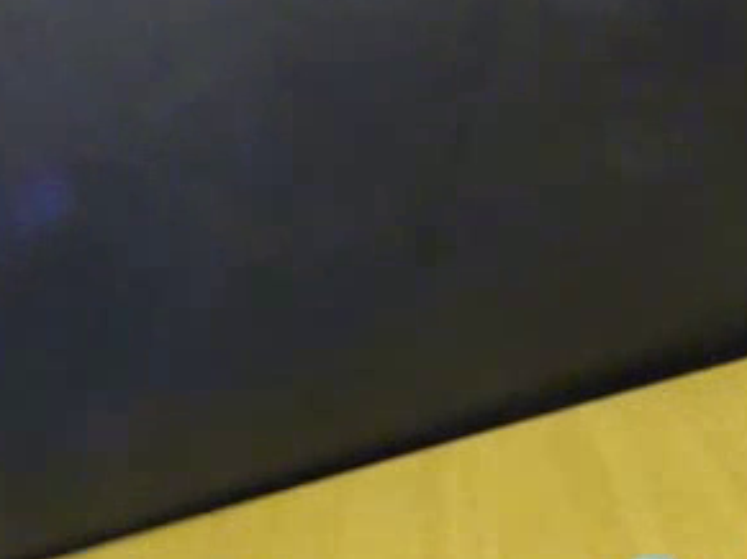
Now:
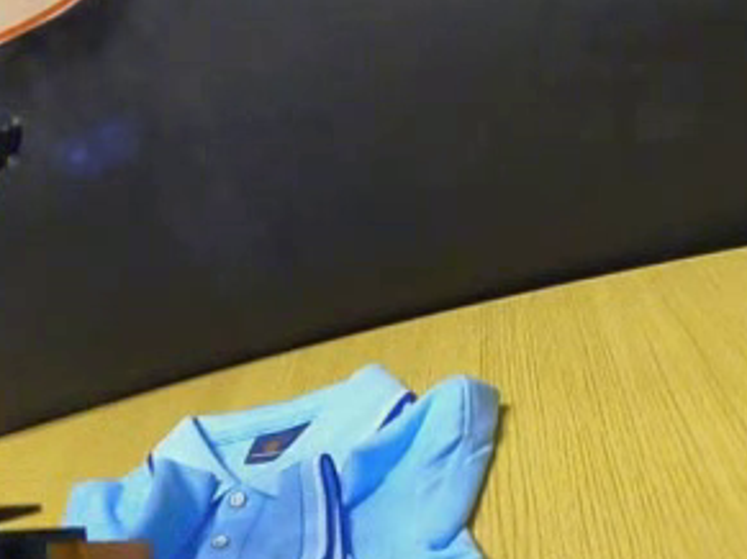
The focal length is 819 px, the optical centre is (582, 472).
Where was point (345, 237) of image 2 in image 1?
[195, 361]
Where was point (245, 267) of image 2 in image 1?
[56, 417]
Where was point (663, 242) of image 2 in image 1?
[699, 334]
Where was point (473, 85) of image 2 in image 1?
[378, 96]
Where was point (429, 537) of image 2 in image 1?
out of view
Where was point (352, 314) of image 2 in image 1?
[227, 476]
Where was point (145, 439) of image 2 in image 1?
out of view
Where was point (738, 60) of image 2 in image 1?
out of view
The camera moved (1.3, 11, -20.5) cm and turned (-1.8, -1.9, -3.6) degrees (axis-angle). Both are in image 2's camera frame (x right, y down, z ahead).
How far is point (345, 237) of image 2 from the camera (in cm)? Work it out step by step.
Same point in image 1: (195, 361)
Lens distortion: too large to triangulate
Depth by eye ≈ 52.8 cm
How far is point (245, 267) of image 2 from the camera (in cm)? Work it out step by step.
Same point in image 1: (56, 417)
Lens distortion: too large to triangulate
Depth by eye ≈ 52.5 cm
